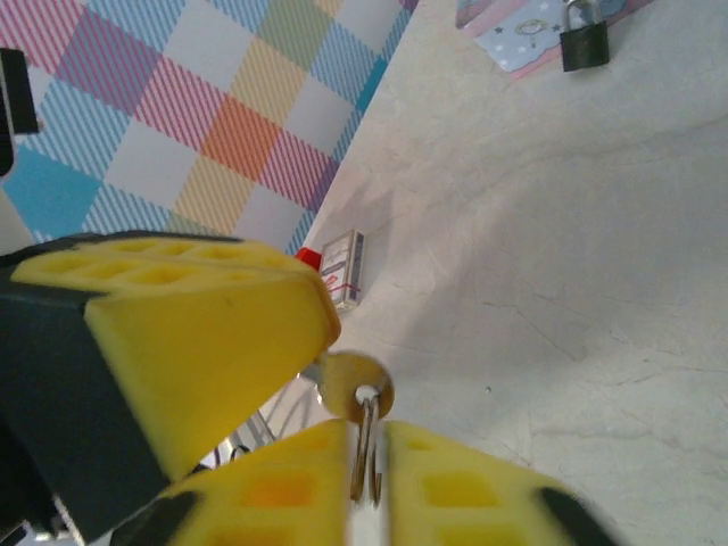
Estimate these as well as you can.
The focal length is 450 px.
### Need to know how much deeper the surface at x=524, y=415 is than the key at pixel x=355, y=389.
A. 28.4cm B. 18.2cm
B. 18.2cm

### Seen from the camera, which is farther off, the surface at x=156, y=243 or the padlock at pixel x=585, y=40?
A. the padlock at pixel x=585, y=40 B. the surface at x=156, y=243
A. the padlock at pixel x=585, y=40

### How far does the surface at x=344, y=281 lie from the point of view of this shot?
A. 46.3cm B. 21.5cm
A. 46.3cm

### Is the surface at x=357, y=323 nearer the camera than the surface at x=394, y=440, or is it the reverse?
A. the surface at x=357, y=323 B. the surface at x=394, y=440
B. the surface at x=394, y=440

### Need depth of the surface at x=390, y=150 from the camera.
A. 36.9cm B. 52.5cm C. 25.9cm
B. 52.5cm

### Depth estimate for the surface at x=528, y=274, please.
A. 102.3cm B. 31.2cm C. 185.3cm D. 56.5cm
B. 31.2cm

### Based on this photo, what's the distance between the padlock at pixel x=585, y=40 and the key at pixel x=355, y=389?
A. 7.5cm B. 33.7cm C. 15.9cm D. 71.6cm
B. 33.7cm

